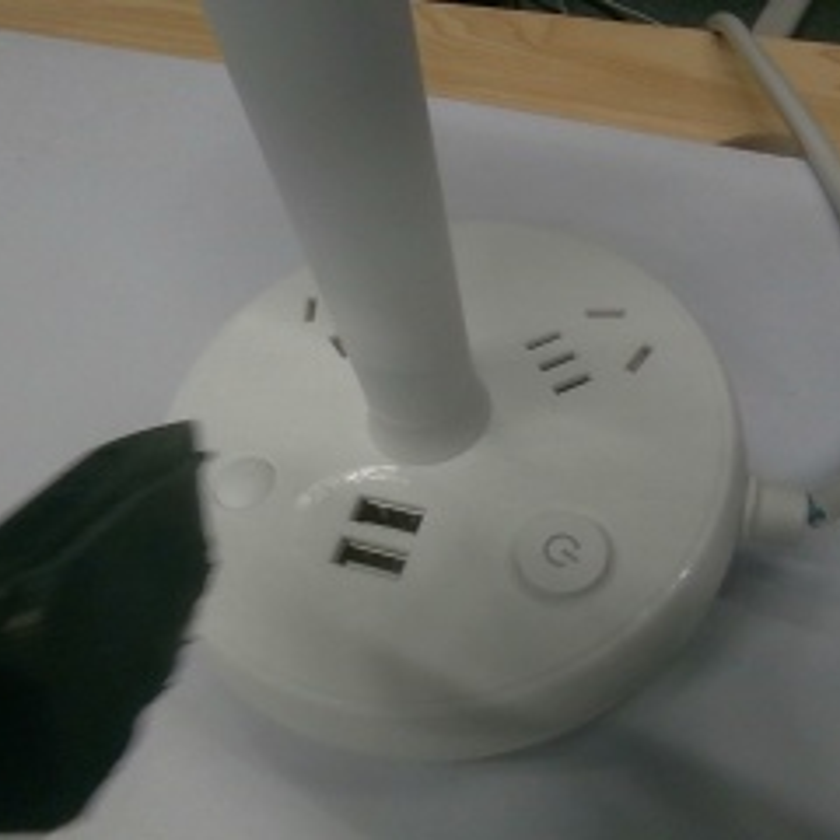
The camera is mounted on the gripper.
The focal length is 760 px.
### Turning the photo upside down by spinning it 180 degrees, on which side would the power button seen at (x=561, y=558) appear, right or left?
left

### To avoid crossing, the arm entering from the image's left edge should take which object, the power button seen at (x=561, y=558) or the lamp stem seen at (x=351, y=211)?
the lamp stem

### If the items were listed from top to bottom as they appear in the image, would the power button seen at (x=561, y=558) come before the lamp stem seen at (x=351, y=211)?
no

